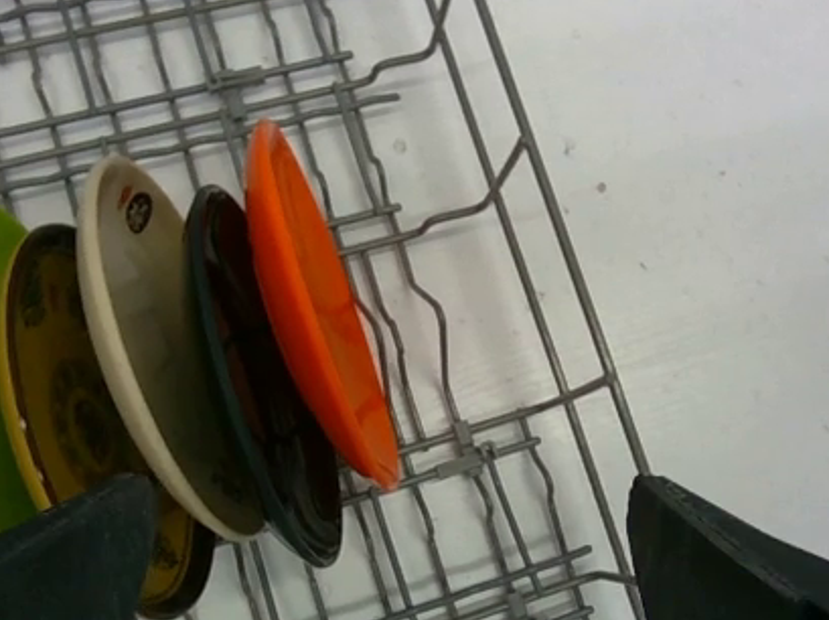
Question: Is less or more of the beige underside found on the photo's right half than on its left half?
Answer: less

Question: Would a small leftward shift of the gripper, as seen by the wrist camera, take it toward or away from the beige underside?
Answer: toward

